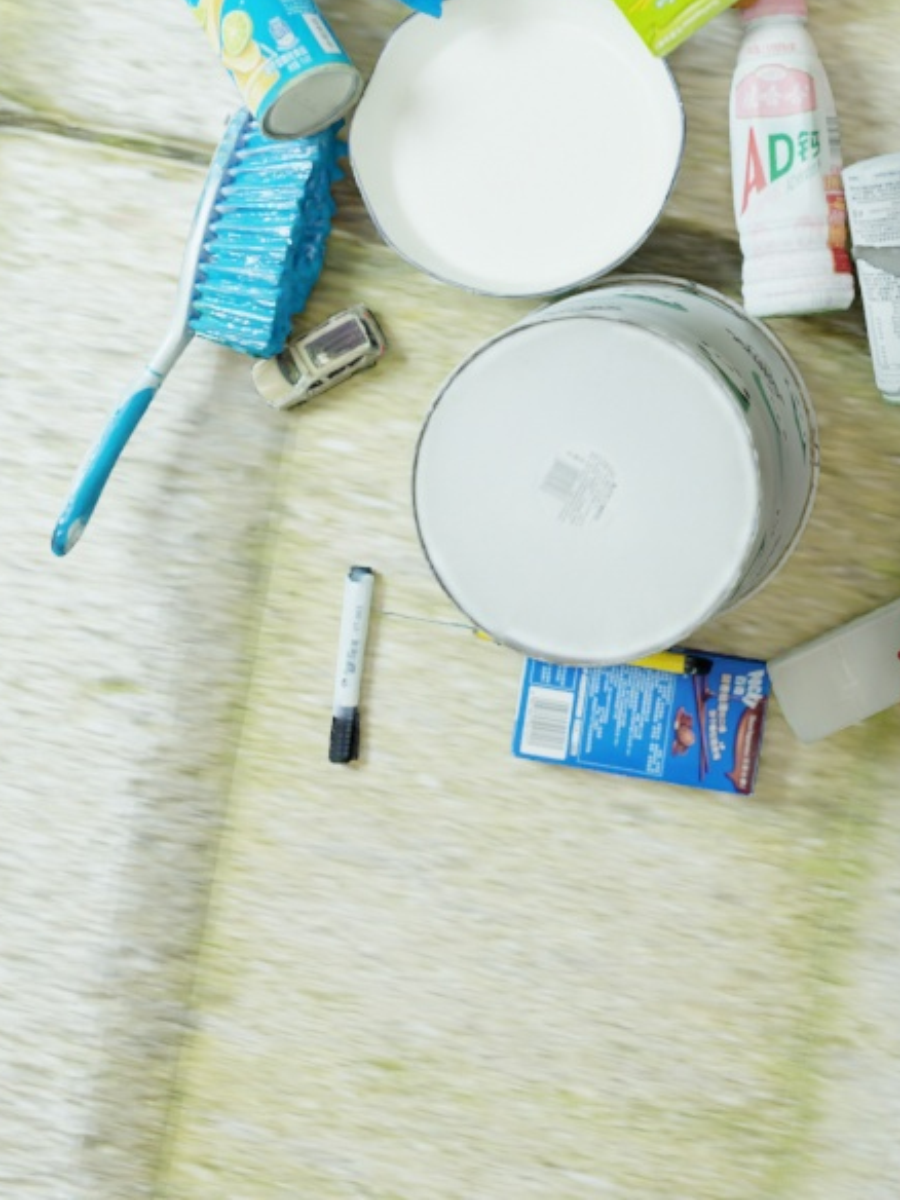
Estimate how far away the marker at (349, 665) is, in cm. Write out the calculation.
Edges: (361, 566), (343, 764)
Real size parallel to the image plane ≈ 12.9 cm
Size in pixels = √((361 − 343)² + (764 − 566)²) = 199 px
Focal length ≈ 1890 px
Depth = focal length × real size ÷ size in pixels = 1890 × 12.9 ÷ 199 = 122.5 cm
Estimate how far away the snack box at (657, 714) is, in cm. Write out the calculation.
Edges: (521, 690), (763, 729)
Real size parallel to the image plane ≈ 15.6 cm
Size in pixels = √((763 − 521)² + (729 − 690)²) = 245 px
Depth = focal length × real size ÷ size in pixels = 1890 × 15.6 ÷ 245 = 120.3 cm
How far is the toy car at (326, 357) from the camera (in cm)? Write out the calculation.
Edges: (259, 393), (380, 325)
Real size parallel to the image plane ≈ 8.9 cm
Size in pixels = √((380 − 259)² + (393 − 325)²) = 139 px
Depth = focal length × real size ÷ size in pixels = 1890 × 8.9 ÷ 139 = 121.0 cm
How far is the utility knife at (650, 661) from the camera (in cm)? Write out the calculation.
Edges: (381, 619), (698, 663)
Real size parallel to the image plane ≈ 19.9 cm
Size in pixels = √((698 − 381)² + (663 − 619)²) = 320 px
Depth = focal length × real size ÷ size in pixels = 1890 × 19.9 ÷ 320 = 117.5 cm
